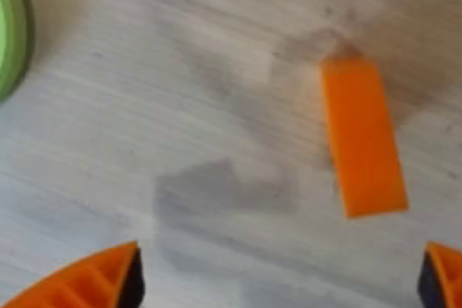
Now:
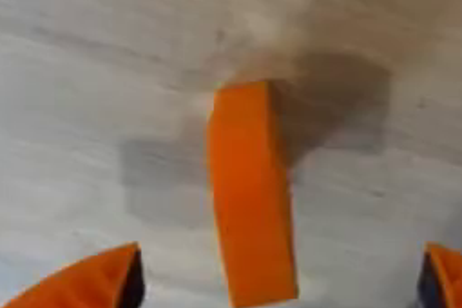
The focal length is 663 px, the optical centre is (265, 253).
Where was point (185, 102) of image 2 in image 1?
[289, 71]
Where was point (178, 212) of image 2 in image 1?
[266, 179]
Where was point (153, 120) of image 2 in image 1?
[256, 86]
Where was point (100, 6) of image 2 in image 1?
out of view
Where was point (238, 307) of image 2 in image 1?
[353, 209]
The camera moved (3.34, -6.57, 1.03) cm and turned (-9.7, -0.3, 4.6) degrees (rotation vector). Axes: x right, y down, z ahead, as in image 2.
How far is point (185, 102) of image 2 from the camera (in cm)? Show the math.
In image 1: (289, 71)
Lens distortion: small
Without the rotation = (289, 71) rotated by (9.7, 0.3, -4.6) degrees = (274, -58)
Disparity in y = -58 - 102 = -160 px
Pixels from centre = -58 - 253 = -311 px
Depth = (focal length * move down - pixels from centre * move ahead) / disparity = (663 * (-6.57) - (-311) * 1.03) / (-160) = (-4355.91 - (-320.33)) / (-160) = -4035.58 / (-160) = 25.2 cm
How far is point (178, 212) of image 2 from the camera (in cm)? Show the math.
In image 1: (266, 179)
Lens distortion: small
Without the rotation = (266, 179) rotated by (9.7, 0.3, -4.6) degrees = (259, 62)
Disparity in y = 62 - 212 = -150 px
Pixels from centre = 62 - 253 = -191 px
Depth = (focal length * move down - pixels from centre * move ahead) / disparity = (663 * (-6.57) - (-191) * 1.03) / (-150) = (-4355.91 - (-196.73)) / (-150) = -4159.18 / (-150) = 27.7 cm
